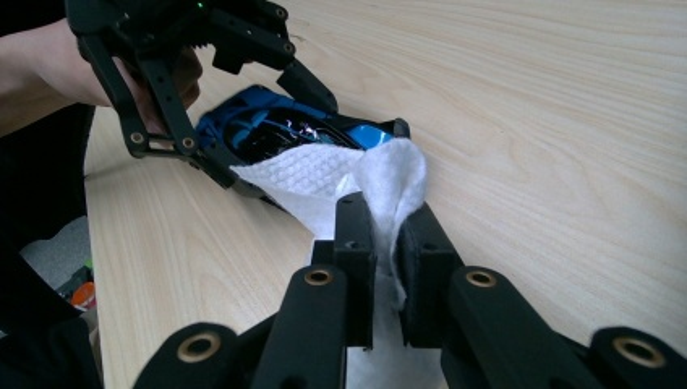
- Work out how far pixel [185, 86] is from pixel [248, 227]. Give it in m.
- Looks like 0.101 meters.
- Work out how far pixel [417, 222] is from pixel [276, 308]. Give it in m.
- Looks like 0.117 meters.
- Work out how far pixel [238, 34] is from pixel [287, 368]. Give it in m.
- Looks like 0.191 meters.
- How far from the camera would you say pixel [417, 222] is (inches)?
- Somewhere near 3.4 inches.
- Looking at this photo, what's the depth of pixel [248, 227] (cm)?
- I'd say 22.2 centimeters.
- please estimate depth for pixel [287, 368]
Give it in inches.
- Maybe 1.8 inches.
